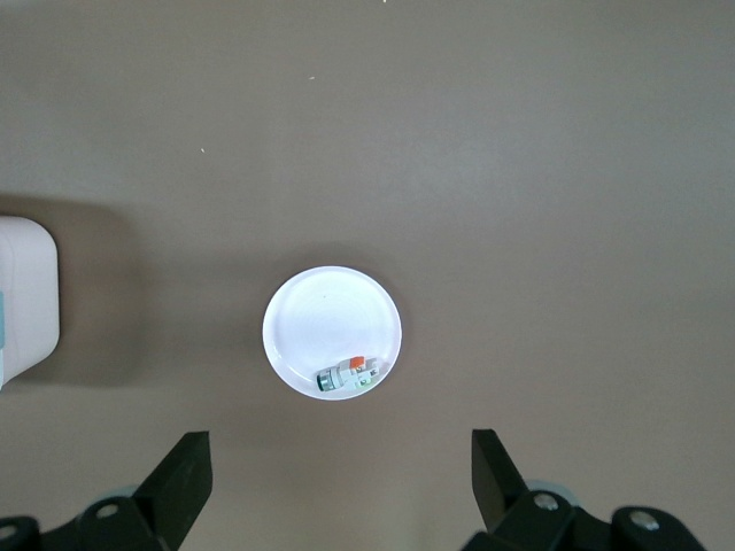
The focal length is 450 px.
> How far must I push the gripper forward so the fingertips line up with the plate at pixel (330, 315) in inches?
17.2 in from the fingertips.
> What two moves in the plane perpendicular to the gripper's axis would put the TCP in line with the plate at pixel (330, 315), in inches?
You'd move 1.5 in to the left and 1.7 in down.
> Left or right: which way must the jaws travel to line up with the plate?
My answer: left.
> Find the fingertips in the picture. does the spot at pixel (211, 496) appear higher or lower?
The spot at pixel (211, 496) is lower in the picture.
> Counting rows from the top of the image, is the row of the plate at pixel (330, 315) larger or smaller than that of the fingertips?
The row number is smaller for the plate at pixel (330, 315).
